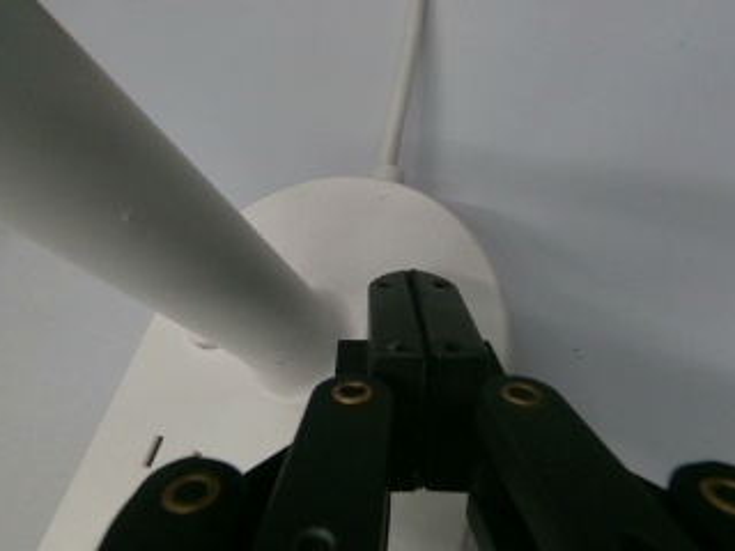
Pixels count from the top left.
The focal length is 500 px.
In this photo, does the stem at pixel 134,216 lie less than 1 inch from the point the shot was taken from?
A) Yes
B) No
B

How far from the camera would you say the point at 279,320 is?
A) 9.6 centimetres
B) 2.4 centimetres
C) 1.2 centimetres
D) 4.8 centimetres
A

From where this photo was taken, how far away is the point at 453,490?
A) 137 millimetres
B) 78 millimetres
B

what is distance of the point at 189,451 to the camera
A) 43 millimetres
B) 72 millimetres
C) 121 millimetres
C

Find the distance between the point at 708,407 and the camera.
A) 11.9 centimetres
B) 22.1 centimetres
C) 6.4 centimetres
A

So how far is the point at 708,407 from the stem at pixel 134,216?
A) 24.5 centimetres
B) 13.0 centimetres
B

